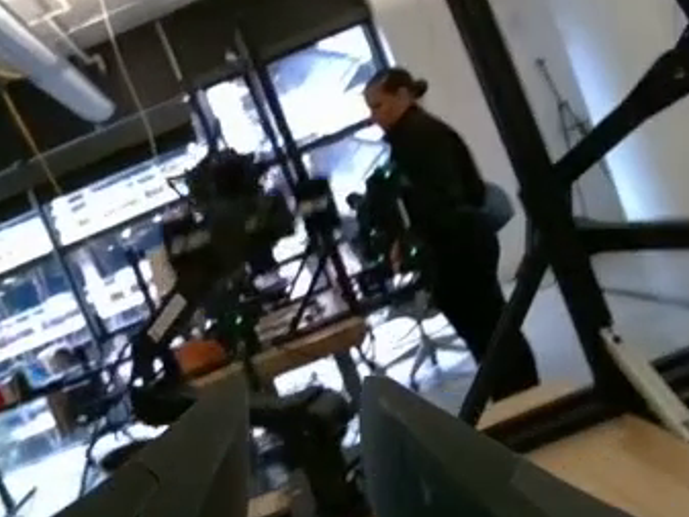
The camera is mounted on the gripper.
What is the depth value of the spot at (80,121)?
4.456 metres, roughly.
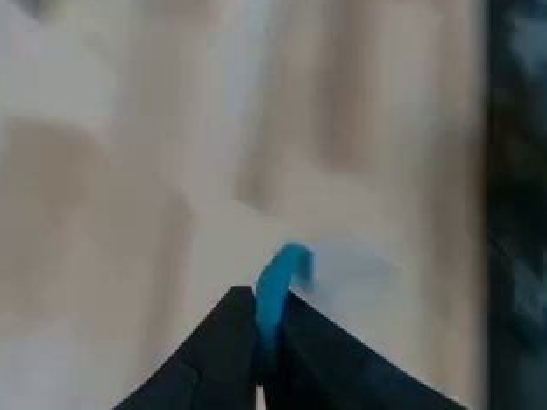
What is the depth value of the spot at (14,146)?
0.264 metres, roughly.
